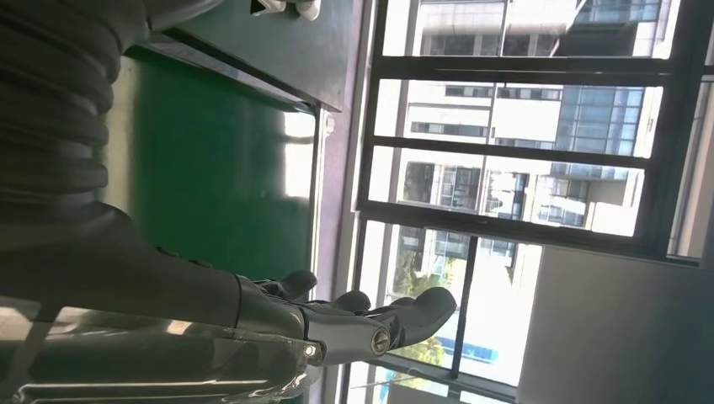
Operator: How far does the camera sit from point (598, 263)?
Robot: It's 220 cm away.
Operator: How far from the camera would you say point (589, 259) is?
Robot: Somewhere near 222 cm.
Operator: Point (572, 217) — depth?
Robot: About 234 cm from the camera.
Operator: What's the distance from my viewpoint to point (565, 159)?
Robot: The depth is 235 cm.
